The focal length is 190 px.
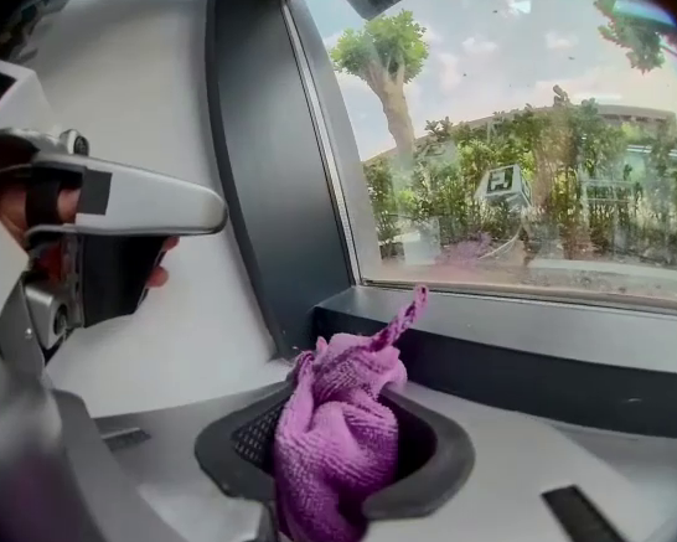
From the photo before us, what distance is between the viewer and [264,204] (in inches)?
6.42

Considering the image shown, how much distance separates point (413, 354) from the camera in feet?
0.414

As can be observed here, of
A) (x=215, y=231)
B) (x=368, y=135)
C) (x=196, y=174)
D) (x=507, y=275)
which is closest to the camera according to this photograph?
(x=215, y=231)

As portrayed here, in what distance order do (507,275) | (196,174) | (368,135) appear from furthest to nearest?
(368,135) > (196,174) > (507,275)

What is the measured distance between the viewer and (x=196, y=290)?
0.521 feet

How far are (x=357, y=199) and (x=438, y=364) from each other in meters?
0.200

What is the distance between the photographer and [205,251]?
16.5 centimetres

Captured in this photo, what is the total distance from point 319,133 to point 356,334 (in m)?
0.230

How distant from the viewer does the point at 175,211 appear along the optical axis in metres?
0.070

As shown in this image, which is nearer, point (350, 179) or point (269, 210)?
point (269, 210)

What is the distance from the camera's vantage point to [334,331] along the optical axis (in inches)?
7.54

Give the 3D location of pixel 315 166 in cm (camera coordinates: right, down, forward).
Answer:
(-2.6, -11.8, 19.9)

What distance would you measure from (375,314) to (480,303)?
8.9cm

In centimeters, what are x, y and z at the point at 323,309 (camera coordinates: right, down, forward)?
(-1.7, 4.1, 19.6)

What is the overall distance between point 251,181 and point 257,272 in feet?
0.272

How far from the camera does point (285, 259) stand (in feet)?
0.587

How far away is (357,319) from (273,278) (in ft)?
0.286

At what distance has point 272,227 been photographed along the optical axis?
169mm

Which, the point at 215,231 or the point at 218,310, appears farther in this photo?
the point at 218,310

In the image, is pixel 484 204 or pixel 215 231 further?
pixel 484 204

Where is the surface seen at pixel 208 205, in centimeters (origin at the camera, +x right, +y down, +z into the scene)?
(-6.5, -3.5, 8.3)

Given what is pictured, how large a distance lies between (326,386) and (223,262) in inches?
6.44

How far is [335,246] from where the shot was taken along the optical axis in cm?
22.1
